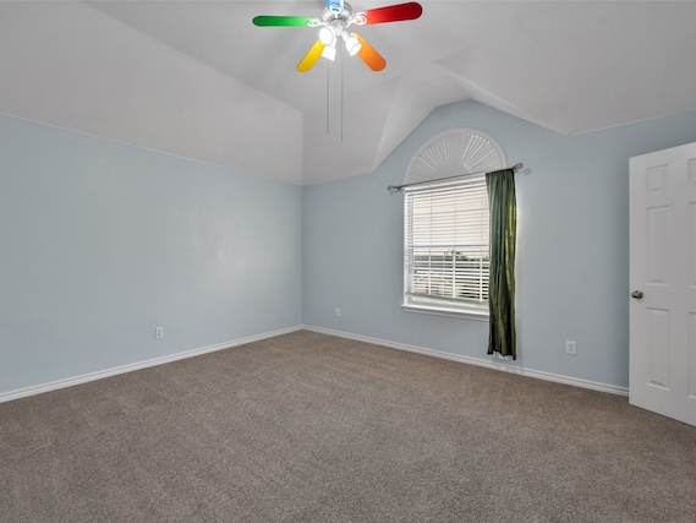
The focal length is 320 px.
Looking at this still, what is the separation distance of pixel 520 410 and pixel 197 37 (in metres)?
3.98

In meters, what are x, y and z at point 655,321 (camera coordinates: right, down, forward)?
(2.40, 0.47, 2.64)

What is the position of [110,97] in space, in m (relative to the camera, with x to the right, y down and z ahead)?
(-2.17, -1.50, 2.82)

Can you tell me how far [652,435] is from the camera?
2.26 meters

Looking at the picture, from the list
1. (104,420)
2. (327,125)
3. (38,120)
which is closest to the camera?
(104,420)

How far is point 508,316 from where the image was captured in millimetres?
3334

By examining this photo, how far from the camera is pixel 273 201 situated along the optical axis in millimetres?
4827

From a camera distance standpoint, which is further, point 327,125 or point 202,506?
point 327,125

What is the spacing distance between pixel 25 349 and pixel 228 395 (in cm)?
179

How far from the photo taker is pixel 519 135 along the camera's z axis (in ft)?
11.0

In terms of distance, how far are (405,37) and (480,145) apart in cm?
144

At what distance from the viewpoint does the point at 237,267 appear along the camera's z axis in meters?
4.36

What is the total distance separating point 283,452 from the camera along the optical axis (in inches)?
77.5

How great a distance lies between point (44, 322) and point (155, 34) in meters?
2.66

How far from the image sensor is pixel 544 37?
2431 mm

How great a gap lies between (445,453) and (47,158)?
3.99 metres

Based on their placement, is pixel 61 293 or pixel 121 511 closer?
pixel 121 511

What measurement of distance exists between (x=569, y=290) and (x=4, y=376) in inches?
199

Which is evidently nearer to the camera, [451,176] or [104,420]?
[104,420]

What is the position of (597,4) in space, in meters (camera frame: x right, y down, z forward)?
(1.62, -1.67, 2.18)

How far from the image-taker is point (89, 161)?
3010 millimetres

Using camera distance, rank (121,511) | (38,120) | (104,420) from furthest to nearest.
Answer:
(38,120) > (104,420) > (121,511)

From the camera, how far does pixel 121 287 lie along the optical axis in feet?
10.6
